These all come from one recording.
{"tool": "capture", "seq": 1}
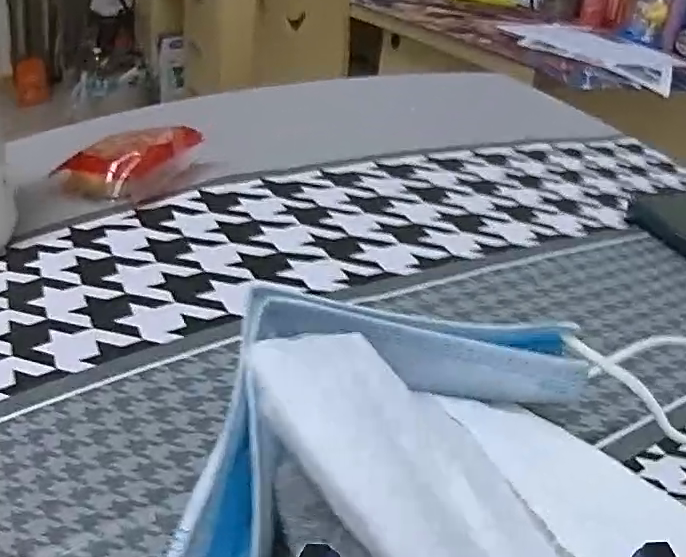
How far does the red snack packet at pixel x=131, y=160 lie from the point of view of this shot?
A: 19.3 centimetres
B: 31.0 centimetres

B

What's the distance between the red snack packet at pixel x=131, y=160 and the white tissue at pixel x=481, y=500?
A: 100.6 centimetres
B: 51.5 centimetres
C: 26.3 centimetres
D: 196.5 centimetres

C

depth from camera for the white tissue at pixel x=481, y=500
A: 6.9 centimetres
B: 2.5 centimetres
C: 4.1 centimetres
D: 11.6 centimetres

D

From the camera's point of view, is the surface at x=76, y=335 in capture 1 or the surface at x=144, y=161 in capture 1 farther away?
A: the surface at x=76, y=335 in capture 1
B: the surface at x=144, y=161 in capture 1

B

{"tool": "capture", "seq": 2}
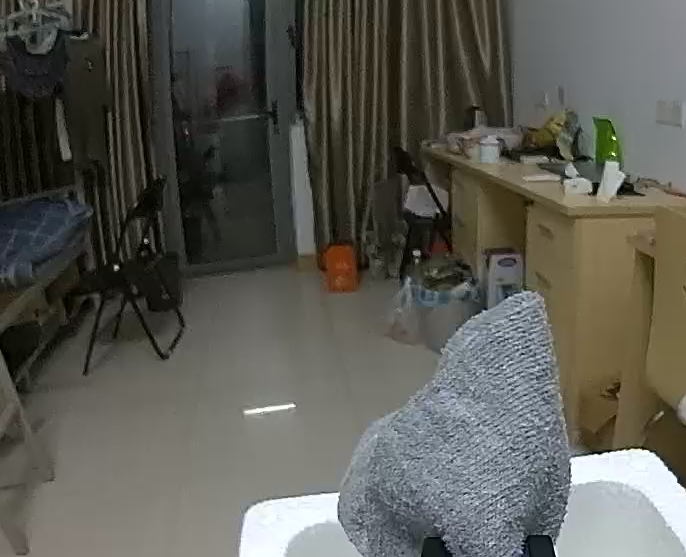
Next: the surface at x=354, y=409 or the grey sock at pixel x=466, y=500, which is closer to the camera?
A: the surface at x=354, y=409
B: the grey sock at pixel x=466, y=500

B

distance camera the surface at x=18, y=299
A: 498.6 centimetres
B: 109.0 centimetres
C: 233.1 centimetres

C

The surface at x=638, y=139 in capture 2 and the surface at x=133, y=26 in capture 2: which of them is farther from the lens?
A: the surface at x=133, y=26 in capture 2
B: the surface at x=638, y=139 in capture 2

A

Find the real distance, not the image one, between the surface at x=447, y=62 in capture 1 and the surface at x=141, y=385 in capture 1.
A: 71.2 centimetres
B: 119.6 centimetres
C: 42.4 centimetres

A

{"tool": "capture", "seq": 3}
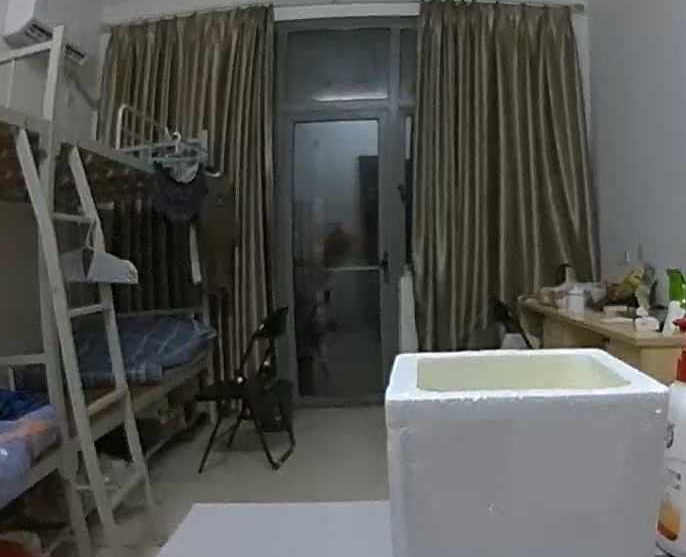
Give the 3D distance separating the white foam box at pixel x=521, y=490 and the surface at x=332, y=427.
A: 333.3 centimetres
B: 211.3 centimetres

A

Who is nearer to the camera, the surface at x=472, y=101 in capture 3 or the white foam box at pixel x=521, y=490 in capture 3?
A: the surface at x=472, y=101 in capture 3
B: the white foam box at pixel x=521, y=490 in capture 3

B

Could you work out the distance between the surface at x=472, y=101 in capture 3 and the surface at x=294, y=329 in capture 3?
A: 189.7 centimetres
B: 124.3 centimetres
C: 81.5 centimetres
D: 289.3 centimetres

A

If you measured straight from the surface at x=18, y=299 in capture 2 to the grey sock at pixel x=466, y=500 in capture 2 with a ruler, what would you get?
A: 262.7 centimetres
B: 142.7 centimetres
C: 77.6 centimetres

A

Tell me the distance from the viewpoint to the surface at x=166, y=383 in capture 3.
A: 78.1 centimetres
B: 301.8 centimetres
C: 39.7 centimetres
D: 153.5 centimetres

B

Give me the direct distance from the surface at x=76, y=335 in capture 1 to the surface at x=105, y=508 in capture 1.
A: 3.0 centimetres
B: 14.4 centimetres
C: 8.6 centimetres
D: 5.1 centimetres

C

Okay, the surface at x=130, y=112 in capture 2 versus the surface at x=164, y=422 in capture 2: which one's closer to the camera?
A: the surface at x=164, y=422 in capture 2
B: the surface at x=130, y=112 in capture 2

A

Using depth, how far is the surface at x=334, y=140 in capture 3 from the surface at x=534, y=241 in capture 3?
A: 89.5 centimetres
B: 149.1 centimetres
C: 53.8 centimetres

B

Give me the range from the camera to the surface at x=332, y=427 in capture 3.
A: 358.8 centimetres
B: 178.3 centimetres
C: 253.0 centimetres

A

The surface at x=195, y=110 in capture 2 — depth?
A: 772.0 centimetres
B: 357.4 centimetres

B

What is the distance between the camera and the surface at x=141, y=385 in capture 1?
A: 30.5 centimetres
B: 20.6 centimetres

B

